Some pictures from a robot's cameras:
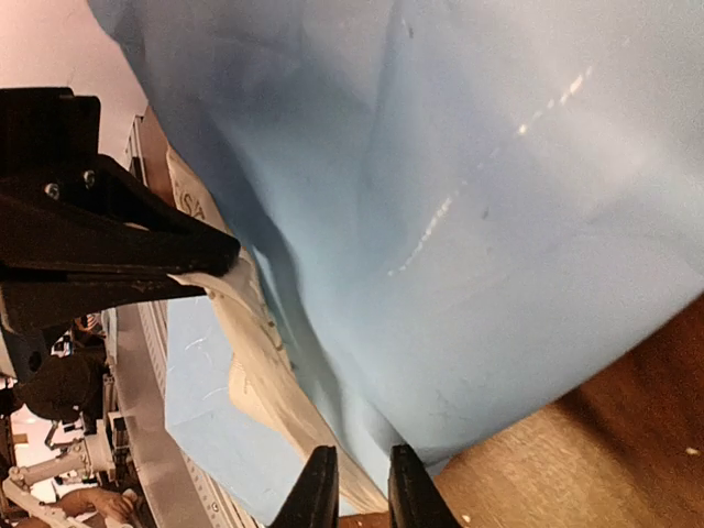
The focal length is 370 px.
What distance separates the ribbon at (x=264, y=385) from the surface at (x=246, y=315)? 23 mm
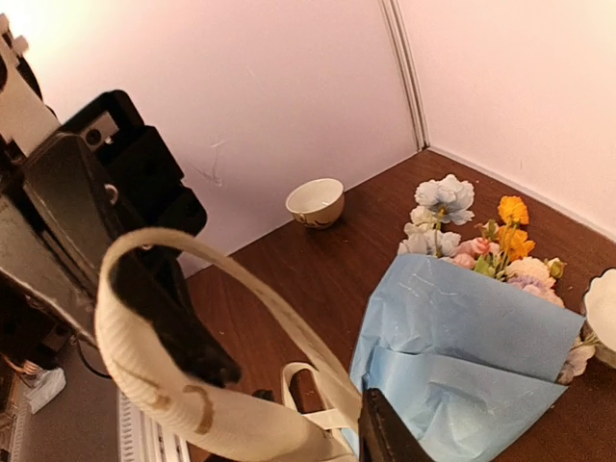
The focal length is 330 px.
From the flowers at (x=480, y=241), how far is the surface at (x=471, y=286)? 173 mm
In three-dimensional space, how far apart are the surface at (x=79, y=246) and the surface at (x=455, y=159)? 771 mm
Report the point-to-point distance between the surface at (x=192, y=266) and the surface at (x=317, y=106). 445 mm
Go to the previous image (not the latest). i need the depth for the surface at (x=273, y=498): 163 mm
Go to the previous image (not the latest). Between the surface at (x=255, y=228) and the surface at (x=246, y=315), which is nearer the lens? the surface at (x=246, y=315)
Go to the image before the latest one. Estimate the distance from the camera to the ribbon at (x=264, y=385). 107 mm
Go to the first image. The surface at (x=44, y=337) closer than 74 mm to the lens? no
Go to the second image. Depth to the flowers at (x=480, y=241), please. 421 mm
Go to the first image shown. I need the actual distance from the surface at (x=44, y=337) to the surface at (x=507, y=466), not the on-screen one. 177 mm
